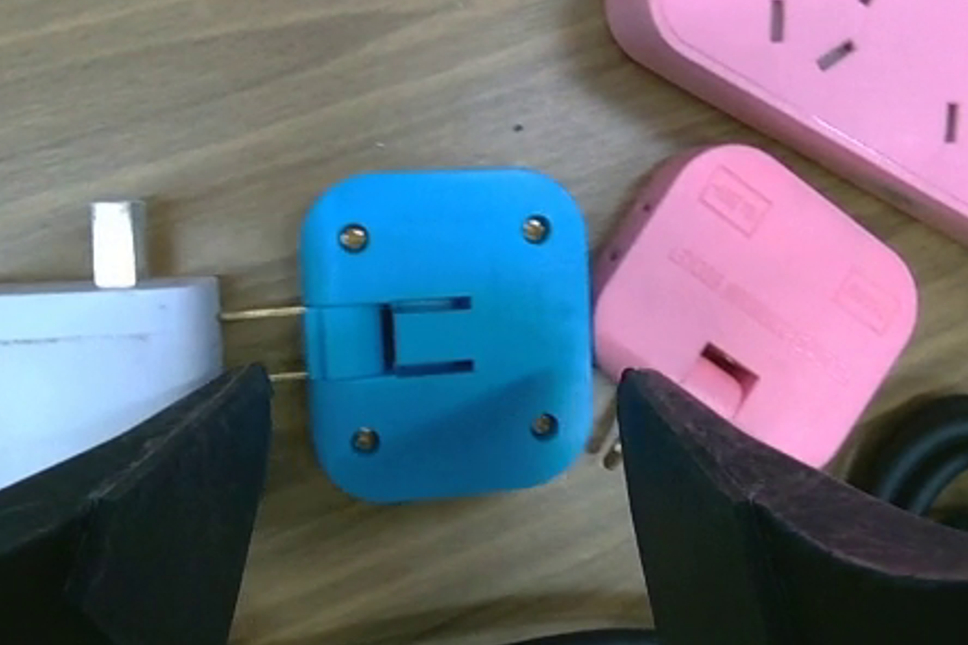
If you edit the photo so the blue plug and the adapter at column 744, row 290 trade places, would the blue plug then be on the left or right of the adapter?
Right
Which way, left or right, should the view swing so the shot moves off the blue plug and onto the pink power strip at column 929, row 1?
Right
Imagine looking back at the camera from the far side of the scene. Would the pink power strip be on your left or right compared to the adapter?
Left
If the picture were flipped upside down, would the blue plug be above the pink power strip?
Yes
